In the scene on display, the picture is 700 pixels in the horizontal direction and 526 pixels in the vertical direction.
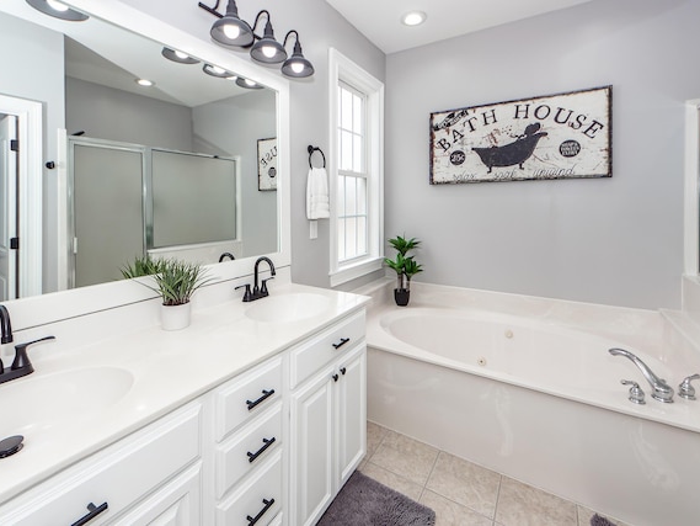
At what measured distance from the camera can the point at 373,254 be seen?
3016 millimetres

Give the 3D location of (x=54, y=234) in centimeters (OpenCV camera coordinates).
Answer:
(-91, -9, 105)

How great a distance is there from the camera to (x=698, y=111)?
2032mm

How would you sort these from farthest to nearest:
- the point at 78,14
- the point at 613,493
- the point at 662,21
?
1. the point at 662,21
2. the point at 613,493
3. the point at 78,14

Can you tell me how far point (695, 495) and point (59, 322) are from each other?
2.40m

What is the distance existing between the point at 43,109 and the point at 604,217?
2857 mm

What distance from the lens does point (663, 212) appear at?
85.4 inches

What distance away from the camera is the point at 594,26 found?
88.3 inches

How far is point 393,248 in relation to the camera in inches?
121

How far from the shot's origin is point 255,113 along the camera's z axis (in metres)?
1.77

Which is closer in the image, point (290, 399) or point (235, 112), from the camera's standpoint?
point (290, 399)

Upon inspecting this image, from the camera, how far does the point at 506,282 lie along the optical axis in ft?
8.72

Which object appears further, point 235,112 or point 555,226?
point 555,226

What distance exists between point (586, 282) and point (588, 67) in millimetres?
1381

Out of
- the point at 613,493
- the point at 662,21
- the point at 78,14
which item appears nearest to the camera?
the point at 78,14

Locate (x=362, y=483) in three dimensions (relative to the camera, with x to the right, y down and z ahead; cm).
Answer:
(6, 109, 174)

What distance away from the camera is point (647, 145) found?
216 cm

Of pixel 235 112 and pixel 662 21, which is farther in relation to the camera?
pixel 662 21

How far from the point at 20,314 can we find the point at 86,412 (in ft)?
1.15

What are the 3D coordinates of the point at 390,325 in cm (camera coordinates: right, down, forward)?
(29, 46, 259)

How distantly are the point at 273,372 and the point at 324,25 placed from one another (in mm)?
2108

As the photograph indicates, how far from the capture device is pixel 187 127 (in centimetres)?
146

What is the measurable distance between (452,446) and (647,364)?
1.14 m
